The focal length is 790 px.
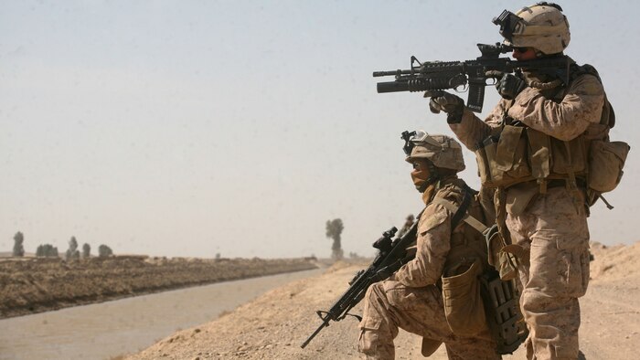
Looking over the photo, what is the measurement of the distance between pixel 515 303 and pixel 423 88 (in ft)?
5.64

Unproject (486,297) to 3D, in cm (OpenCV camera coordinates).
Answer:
(117, 83, 553)

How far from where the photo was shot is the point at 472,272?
5406 millimetres

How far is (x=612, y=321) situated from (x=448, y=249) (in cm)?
543

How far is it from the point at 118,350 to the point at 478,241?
464 inches

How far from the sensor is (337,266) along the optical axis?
40938mm

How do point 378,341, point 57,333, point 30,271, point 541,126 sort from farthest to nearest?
point 30,271 → point 57,333 → point 378,341 → point 541,126

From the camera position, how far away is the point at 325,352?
28.1 ft

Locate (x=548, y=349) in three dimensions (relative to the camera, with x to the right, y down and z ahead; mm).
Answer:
(1235, 918, 4254)

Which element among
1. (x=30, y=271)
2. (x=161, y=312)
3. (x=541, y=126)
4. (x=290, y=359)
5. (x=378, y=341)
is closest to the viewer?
(x=541, y=126)

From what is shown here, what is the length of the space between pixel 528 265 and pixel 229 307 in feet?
71.8

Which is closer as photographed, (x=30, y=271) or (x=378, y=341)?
(x=378, y=341)

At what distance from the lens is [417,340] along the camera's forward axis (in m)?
9.38

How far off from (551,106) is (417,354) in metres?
4.61

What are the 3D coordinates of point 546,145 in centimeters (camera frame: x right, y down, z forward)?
(128, -19, 445)

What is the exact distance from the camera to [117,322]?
21.9 metres

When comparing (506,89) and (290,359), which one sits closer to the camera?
(506,89)

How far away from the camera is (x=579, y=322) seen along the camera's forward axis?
437cm

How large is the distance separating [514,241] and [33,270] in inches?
1297

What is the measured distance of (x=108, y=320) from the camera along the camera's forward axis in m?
22.5

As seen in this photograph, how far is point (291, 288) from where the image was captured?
25.0 meters

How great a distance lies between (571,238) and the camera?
14.3ft

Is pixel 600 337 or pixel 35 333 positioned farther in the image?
pixel 35 333
